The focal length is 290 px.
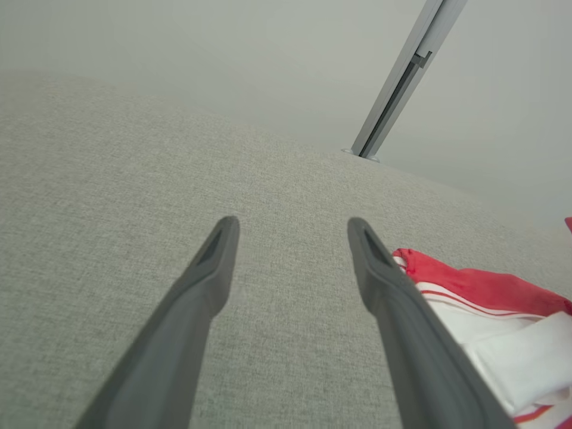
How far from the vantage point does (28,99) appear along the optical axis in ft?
0.99

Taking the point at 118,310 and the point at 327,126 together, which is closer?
the point at 118,310

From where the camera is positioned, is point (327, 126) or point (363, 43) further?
point (327, 126)

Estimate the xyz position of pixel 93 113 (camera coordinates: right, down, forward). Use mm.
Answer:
(-199, -105, 307)

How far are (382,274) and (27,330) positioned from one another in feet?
0.57

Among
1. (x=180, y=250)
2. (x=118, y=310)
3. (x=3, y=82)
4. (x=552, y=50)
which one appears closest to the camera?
(x=118, y=310)

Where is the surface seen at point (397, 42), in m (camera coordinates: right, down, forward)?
(0.223, -0.345, 0.558)

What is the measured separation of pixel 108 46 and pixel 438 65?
0.68 meters

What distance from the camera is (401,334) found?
0.06m

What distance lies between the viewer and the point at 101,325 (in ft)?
0.52

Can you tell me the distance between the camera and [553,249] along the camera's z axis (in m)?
0.38

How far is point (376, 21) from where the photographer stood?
21.07 inches

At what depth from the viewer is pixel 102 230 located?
0.658 ft

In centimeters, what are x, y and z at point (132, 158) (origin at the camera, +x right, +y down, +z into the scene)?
(-13.5, -5.0, 26.5)

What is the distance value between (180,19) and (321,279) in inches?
23.12

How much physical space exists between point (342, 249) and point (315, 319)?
0.07 metres

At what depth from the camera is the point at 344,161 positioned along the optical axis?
1.290 feet

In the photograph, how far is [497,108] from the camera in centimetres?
63.6

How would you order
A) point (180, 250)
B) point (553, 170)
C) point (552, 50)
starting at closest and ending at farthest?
point (180, 250) → point (552, 50) → point (553, 170)

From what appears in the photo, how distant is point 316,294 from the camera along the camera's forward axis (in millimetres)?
209

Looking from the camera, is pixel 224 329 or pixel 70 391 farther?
pixel 224 329

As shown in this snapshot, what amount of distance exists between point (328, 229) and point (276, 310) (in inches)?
3.79

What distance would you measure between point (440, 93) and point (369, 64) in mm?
182
